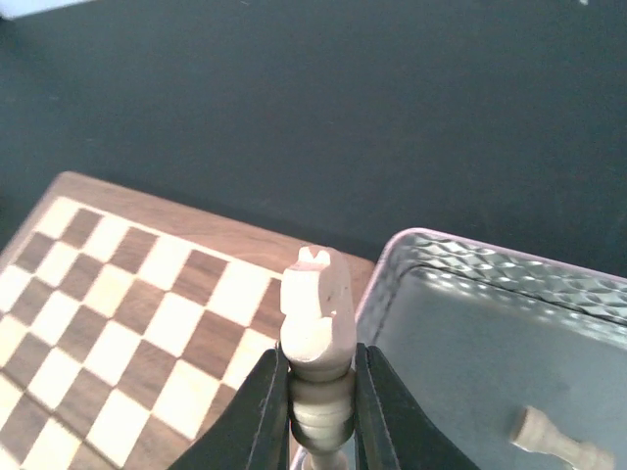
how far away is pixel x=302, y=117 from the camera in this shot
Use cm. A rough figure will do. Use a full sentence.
Measured from the camera, pixel x=302, y=117 is 29 cm away.
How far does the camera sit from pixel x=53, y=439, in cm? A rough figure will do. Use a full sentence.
Pixel x=53, y=439 has a depth from the camera of 21 cm.
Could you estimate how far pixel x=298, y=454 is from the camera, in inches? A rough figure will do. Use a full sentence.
Along the camera's viewing axis, pixel x=298, y=454 is 6 in out.
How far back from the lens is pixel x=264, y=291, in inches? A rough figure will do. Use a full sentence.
The camera sees pixel x=264, y=291 at a depth of 8 in.
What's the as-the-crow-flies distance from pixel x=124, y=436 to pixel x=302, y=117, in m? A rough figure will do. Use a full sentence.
The real-world distance between pixel x=124, y=436 and pixel x=302, y=117 is approximately 0.23 m.
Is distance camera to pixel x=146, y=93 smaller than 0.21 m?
No
